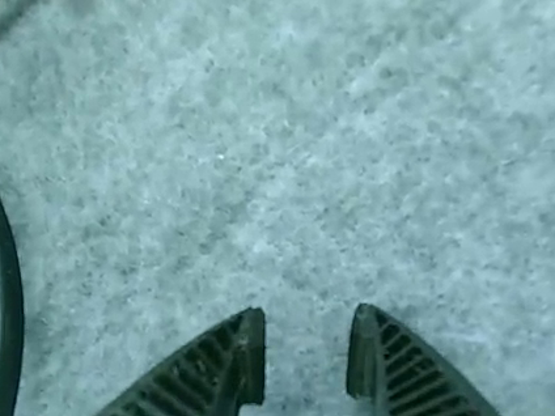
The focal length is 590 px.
Input: For this image, determine the depth of point 183,136. No need to be exact.
Output: 0.14 metres
Input: What distance is point 402,232 from the camera at? No need to be exact.
Output: 0.12 metres
Input: From this vantage point, how far off is point 204,402? No need to be exact.
Output: 0.10 metres
Input: As seen in the photo, which lies farther from the camera: point 194,289 or point 28,25?
Output: point 28,25
Input: Could you work out the distance between point 186,262 and point 28,25? No need to be exact.
Output: 0.08 metres
Input: Estimate depth: point 368,372. No need to be exact.
Output: 0.11 metres
Input: Distance of point 186,262 from the lens? No need to be exact.
Output: 0.14 metres
Input: I need the actual distance from point 204,402 to point 402,232, not the on-screen one. No need to be exact.
Output: 0.05 metres
